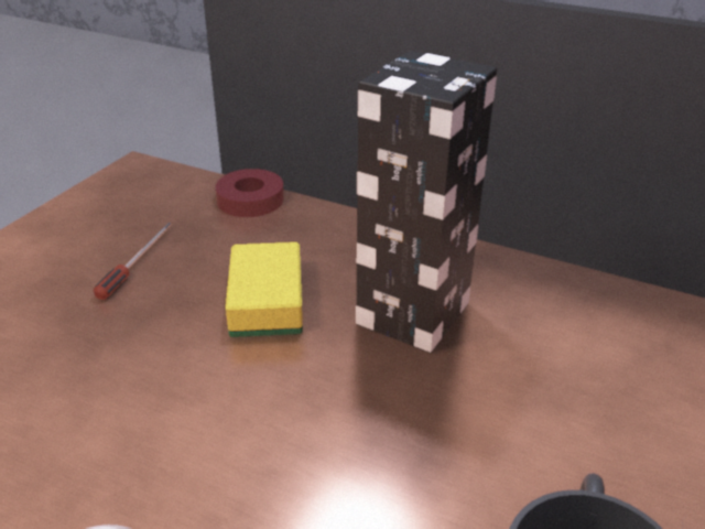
- closest to lens, the screwdriver located at [119, 273] or the box located at [420, 193]: The box.
- nearest to cam (the point at [344, 261]|the point at [685, 432]): The point at [685, 432].
- the sponge located at [264, 290] camera distance: 60.5 centimeters.
- the point at [481, 280] observed depth: 67.2 centimeters.
- the point at [344, 261] to the box located at [420, 193] straight line: 19.4 centimeters.
- measured depth of the point at [250, 248]: 65.6 centimeters.
- the point at [388, 258] distance from lens: 56.2 centimeters.
- the point at [494, 132] depth from viewpoint: 86.4 centimeters.
